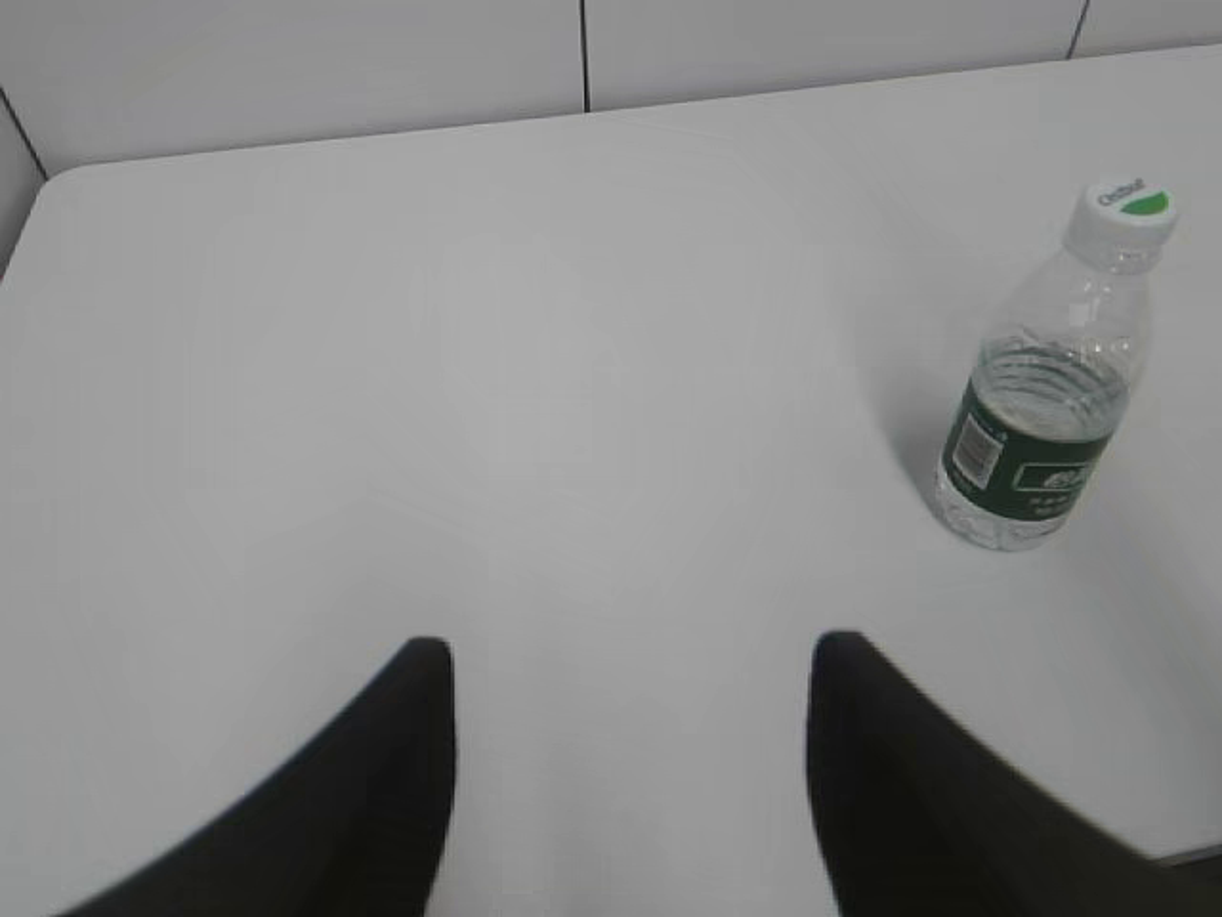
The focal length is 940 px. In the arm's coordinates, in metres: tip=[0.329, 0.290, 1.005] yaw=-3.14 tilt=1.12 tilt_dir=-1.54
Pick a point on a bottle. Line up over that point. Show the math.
Bottle: pixel (1041, 402)
Spot straight below the gripper: below the picture
Offset right in the picture ≈ 0.155 m
Offset up in the picture ≈ 0.203 m
Picture right, in the arm's axes = (cos(yaw), sin(yaw)) = (cos(-3.14), sin(-3.14)) = (-1.000, -0.002)
Picture up, in the arm's axes = (-sin(yaw), cos(yaw)) = (0.002, -1.000)
Move = offset right * picture right + offset up * picture up = 0.155 * (-1.000, -0.002) + 0.203 * (0.002, -1.000) = (-0.155, -0.203) m
Target = tip + move = (0.329, 0.290) + (-0.155, -0.203) = (0.174, 0.087) m
Length of the move = sqrt((-0.155)^2 + (-0.203)^2) = 0.255 m
Already lined up (within 0.02 m)? 0.255 >= 0.02, so no
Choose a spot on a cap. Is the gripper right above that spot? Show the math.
Cap: pixel (1125, 209)
Spot straight below the gripper: below the picture
Offset right in the picture ≈ 0.174 m
Offset up in the picture ≈ 0.234 m
Picture right, in the arm's axes = (cos(yaw), sin(yaw)) = (cos(-3.14), sin(-3.14)) = (-1.000, -0.002)
Picture up, in the arm's axes = (-sin(yaw), cos(yaw)) = (0.002, -1.000)
Move = offset right * picture right + offset up * picture up = 0.174 * (-1.000, -0.002) + 0.234 * (0.002, -1.000) = (-0.174, -0.234) m
Target = tip + move = (0.329, 0.290) + (-0.174, -0.234) = (0.155, 0.056) m
Length of the move = sqrt((-0.174)^2 + (-0.234)^2) = 0.292 m
Lined up (within 0.02 m)? 0.292 >= 0.02, so no
